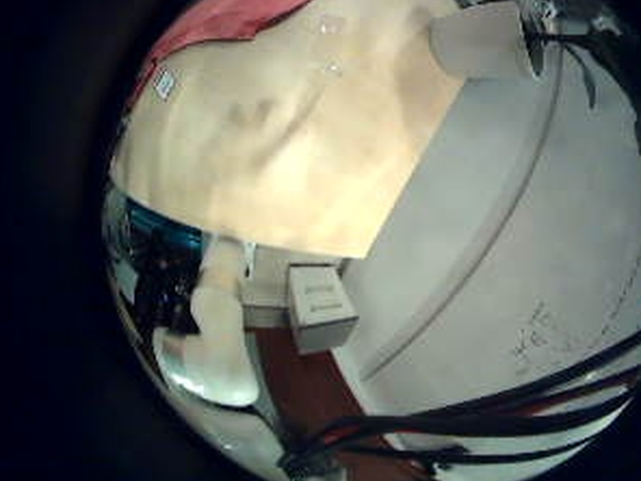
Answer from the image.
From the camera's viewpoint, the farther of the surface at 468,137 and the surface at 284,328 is the surface at 284,328.
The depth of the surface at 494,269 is 37.2 cm.
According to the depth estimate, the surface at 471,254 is 47.4 cm from the camera.
